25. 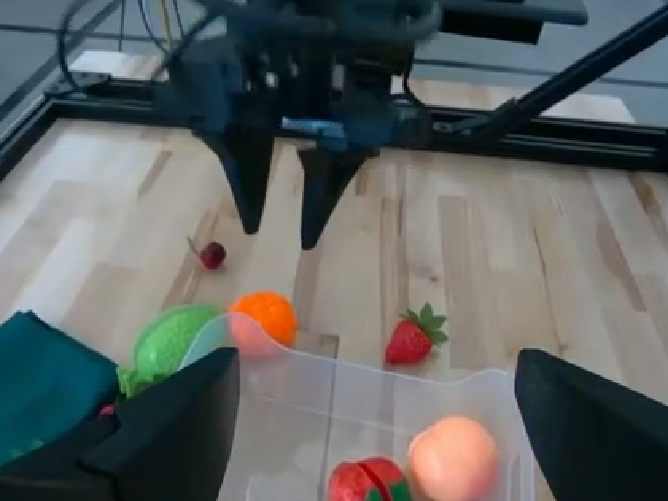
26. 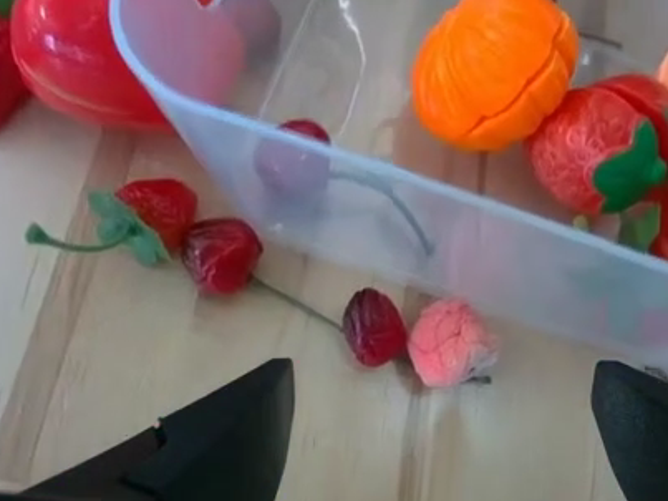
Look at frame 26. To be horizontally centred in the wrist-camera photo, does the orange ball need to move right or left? Left.
